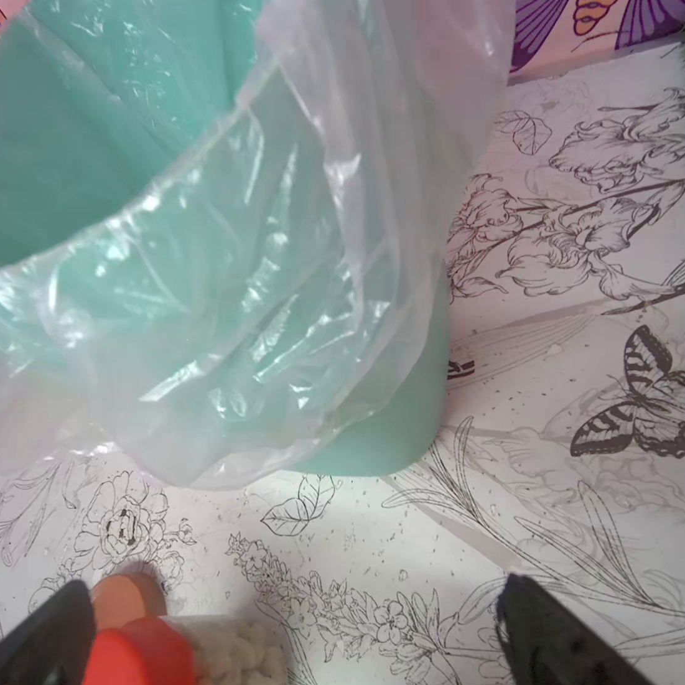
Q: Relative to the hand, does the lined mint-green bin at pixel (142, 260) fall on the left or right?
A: left
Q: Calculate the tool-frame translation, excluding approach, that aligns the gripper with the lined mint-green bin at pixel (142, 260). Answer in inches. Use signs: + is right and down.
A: (-1.3, -2.7)
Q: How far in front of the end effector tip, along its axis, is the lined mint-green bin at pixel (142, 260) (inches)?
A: 0.9
